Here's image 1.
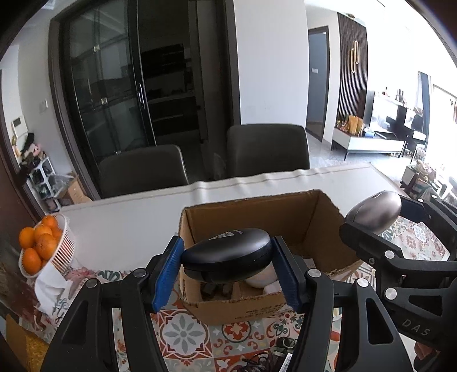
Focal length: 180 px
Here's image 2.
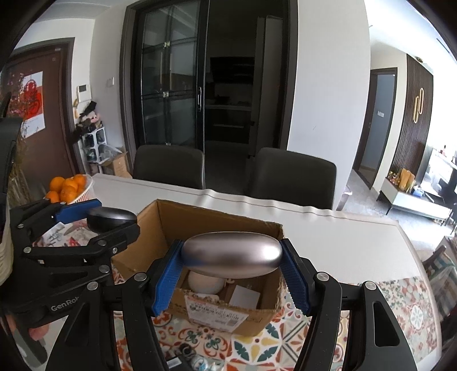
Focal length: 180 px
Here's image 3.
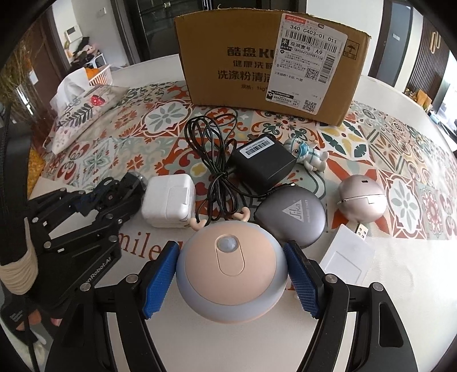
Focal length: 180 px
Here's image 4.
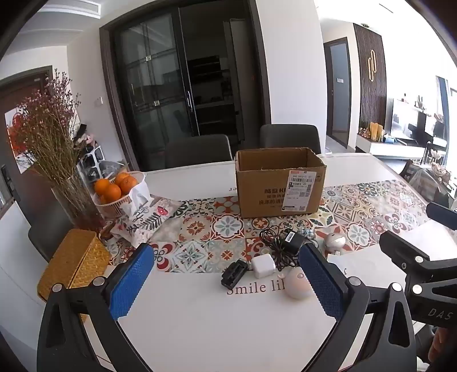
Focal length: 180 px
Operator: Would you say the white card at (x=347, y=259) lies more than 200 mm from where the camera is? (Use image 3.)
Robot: No
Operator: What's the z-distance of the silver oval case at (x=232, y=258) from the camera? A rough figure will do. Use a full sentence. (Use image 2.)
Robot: The silver oval case at (x=232, y=258) is at a depth of 91 mm.
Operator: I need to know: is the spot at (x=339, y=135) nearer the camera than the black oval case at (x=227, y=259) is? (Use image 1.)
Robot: No
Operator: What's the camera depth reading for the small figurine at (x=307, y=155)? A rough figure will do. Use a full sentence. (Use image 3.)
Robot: The camera is separated from the small figurine at (x=307, y=155) by 167 mm.
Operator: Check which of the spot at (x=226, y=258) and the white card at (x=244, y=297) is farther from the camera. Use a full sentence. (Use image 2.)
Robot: Comparing how far the spot at (x=226, y=258) and the white card at (x=244, y=297) are from the camera, the farther is the white card at (x=244, y=297).
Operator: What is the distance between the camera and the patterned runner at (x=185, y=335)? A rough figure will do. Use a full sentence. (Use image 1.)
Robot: The patterned runner at (x=185, y=335) is at a depth of 227 mm.
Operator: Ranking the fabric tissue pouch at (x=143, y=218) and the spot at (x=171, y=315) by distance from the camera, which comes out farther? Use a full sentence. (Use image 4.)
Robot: In terms of distance to the camera, between the fabric tissue pouch at (x=143, y=218) and the spot at (x=171, y=315) the larger belongs to the fabric tissue pouch at (x=143, y=218).
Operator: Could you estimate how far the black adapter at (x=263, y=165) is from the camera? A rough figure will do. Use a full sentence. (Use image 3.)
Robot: From where the picture was taken, the black adapter at (x=263, y=165) is about 148 mm away.
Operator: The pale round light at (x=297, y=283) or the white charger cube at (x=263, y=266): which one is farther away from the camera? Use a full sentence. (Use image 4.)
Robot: In terms of distance to the camera, between the pale round light at (x=297, y=283) and the white charger cube at (x=263, y=266) the larger belongs to the white charger cube.
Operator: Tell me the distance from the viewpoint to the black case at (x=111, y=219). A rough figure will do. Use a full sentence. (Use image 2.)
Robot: The black case at (x=111, y=219) is at a depth of 128 mm.
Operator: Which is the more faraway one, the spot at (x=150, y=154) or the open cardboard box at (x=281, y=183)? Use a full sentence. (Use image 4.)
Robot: Between the spot at (x=150, y=154) and the open cardboard box at (x=281, y=183), the greater distance from the camera belongs to the spot at (x=150, y=154).
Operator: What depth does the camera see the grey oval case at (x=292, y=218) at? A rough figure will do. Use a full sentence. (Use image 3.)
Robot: The photo places the grey oval case at (x=292, y=218) at a depth of 128 mm.
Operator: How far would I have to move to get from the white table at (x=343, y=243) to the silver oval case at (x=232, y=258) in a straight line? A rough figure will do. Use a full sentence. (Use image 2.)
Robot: distance from the white table at (x=343, y=243) to the silver oval case at (x=232, y=258) is roughly 477 mm
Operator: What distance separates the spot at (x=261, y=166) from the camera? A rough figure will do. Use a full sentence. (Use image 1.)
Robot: The z-distance from the camera to the spot at (x=261, y=166) is 741 mm.
